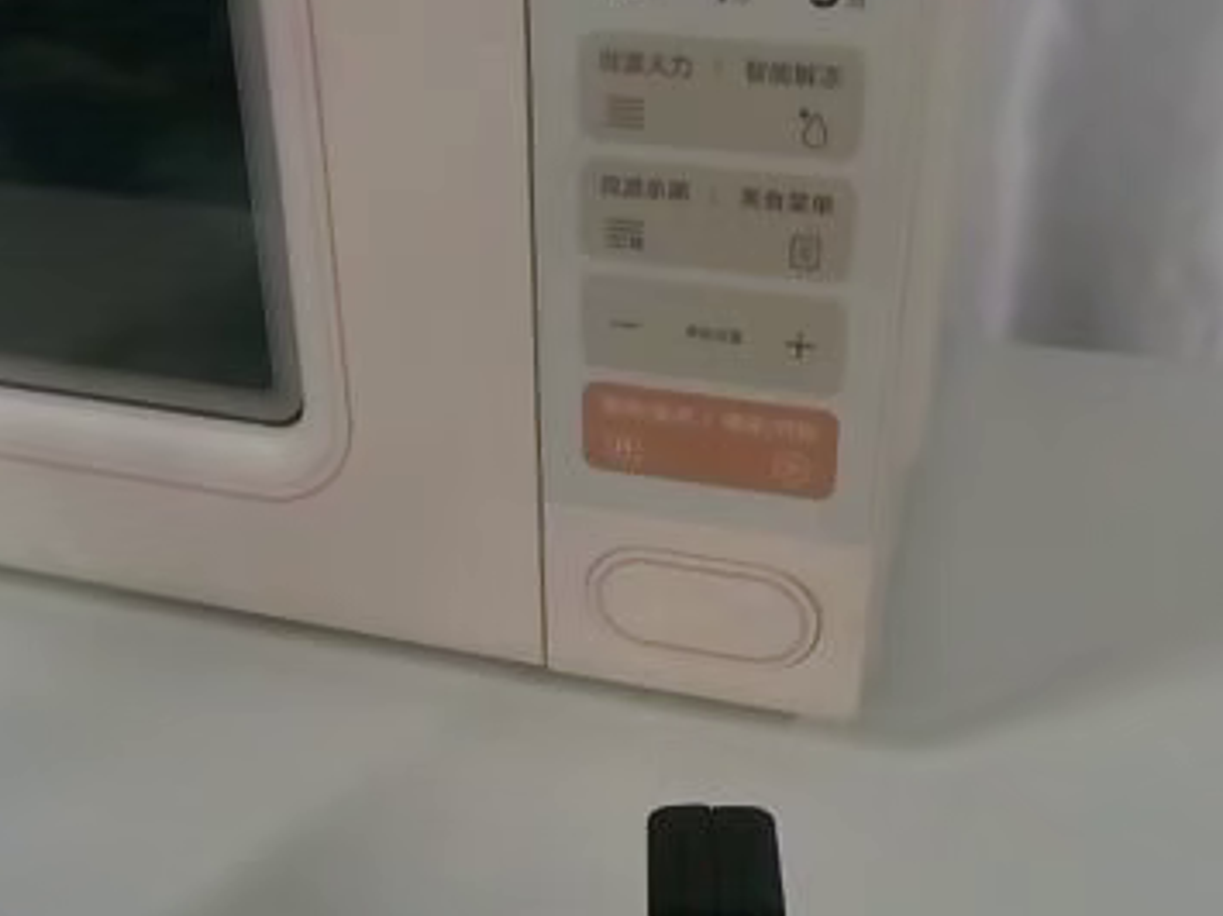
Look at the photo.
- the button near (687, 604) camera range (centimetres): 33.3
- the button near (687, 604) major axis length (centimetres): 5.7
